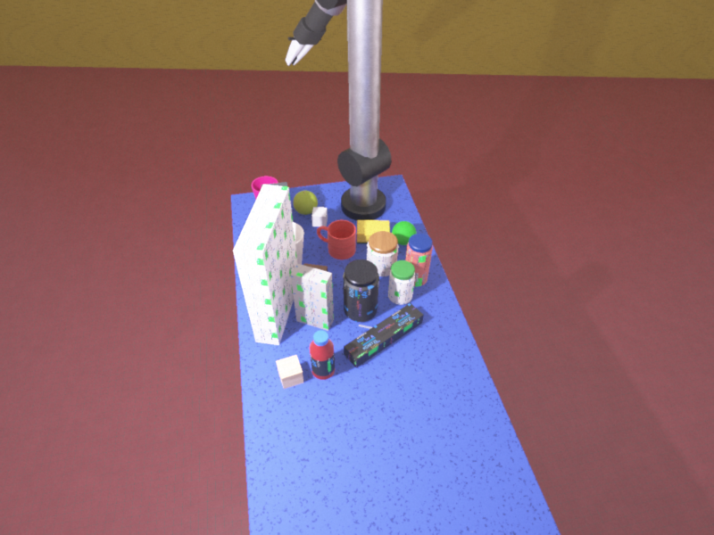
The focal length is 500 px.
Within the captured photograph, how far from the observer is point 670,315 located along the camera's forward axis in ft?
7.882

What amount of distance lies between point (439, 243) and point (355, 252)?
1.435m

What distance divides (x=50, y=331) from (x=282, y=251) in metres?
1.786

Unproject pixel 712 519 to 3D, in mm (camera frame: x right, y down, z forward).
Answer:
(1269, 899, 1779)

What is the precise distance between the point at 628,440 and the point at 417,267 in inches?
54.15

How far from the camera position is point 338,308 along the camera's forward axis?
1.234 metres

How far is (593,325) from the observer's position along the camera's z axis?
235.5cm

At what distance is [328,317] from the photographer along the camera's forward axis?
3.809ft

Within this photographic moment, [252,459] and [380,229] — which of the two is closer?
[252,459]

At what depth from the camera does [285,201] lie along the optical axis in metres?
1.058

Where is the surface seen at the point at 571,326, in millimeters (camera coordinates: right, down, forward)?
(1012, 280, 2351)

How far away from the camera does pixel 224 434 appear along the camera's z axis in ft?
6.491

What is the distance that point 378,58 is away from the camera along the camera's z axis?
1.148 metres

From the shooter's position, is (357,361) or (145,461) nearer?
(357,361)

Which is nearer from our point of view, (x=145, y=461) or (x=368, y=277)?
(x=368, y=277)

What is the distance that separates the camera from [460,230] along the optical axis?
2799 millimetres

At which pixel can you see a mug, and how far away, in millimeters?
(338, 245), 1310 millimeters

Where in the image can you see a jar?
(419, 256)

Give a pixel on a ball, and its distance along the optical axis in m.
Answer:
(403, 232), 1.339 m

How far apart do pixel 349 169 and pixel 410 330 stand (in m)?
0.470
